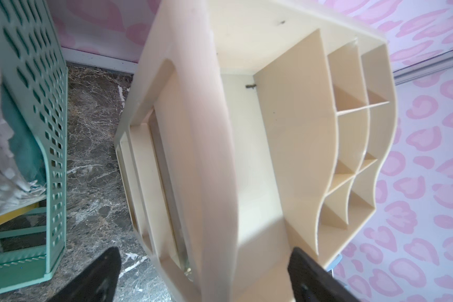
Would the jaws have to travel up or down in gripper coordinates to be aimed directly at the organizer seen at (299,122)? up
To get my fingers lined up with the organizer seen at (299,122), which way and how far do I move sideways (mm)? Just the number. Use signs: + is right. 62
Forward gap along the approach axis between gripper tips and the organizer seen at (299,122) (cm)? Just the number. 5.0
